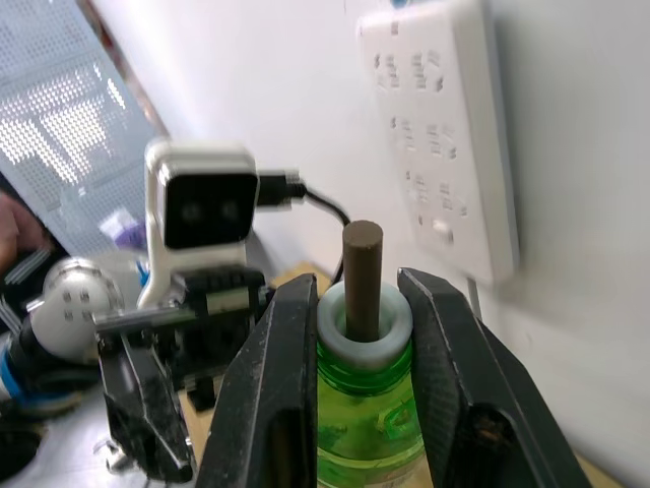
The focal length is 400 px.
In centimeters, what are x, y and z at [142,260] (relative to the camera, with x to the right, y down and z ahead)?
(-12.0, 1.3, 25.9)

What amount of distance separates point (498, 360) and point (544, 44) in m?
0.184

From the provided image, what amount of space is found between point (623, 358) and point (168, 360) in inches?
10.93

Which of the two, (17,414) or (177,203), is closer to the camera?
(177,203)

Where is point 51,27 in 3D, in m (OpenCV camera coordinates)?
(-0.836, -0.646, 1.192)

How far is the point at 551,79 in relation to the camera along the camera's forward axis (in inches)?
7.69

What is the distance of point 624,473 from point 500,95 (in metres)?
0.323

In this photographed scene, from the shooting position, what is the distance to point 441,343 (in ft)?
0.233

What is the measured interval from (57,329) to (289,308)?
0.244 meters

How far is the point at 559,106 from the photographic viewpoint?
0.200 m

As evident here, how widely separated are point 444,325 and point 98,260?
0.251m

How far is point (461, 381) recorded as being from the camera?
0.063 m

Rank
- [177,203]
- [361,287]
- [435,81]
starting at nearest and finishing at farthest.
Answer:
[361,287] < [177,203] < [435,81]

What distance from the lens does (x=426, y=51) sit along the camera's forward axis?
0.683 feet

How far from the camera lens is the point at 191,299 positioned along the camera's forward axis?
0.170 metres

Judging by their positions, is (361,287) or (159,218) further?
(159,218)

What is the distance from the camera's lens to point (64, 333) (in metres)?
0.253

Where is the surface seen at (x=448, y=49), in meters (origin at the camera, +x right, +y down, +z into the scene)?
(0.061, -0.095, 0.195)

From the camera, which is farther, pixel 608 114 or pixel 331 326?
pixel 608 114

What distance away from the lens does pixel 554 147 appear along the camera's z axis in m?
0.215

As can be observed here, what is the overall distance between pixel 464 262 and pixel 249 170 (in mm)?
178

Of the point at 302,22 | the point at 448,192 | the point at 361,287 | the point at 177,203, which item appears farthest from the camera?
the point at 302,22

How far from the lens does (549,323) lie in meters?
0.294
